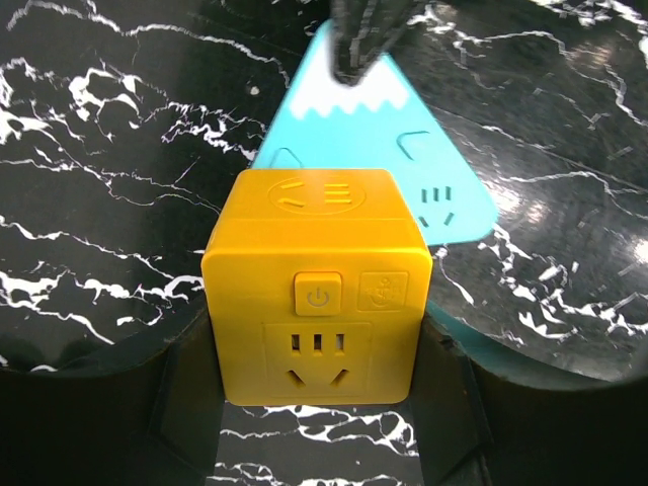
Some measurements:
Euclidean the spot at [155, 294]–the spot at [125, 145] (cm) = 9.3
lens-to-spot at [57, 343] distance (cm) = 25.6
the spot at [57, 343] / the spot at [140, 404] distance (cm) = 24.0
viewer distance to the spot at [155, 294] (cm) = 25.1
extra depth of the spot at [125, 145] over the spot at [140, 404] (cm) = 17.0
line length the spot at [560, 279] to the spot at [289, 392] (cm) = 20.9
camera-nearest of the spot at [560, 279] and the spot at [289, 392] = spot at [289, 392]
